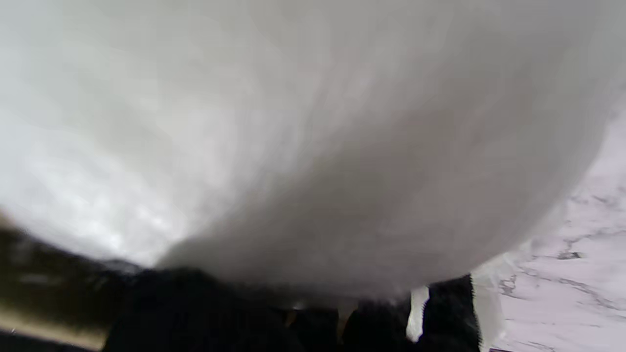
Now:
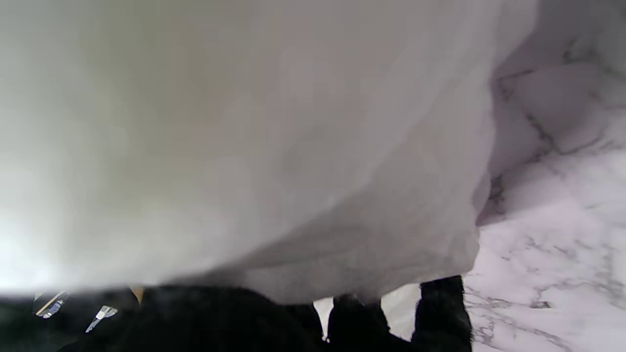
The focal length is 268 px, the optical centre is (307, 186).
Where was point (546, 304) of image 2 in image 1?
[575, 254]
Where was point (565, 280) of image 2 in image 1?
[601, 229]
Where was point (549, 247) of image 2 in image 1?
[587, 198]
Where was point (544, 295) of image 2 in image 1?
[574, 246]
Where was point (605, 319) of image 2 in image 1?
out of view
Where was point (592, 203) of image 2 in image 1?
out of view
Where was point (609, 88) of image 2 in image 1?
out of view
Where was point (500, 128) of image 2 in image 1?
hidden
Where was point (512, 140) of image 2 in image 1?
hidden
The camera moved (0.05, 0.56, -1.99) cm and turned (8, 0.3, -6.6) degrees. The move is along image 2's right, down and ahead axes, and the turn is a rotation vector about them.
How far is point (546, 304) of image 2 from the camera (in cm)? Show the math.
In image 1: (575, 254)
Lens distortion: small
Corrected for the turn = (575, 254) rotated by (-8, -0.3, 6.6) degrees = (575, 328)
Parallax in x = 575 − 546 = 29 px
Pixels from centre = 575 − 307 = 268 px
Depth = (focal length × move right − pixels from centre × move ahead) ÷ parallax = (268 × 0.05 − 268 × (-1.99)) ÷ 29 = (13.4 − (-533.32)) ÷ 29 = 546.72 ÷ 29 = 18.9 cm
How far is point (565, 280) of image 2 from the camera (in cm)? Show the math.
In image 1: (601, 229)
Lens distortion: too large to triangulate
Depth by eye ≈ 15.9 cm
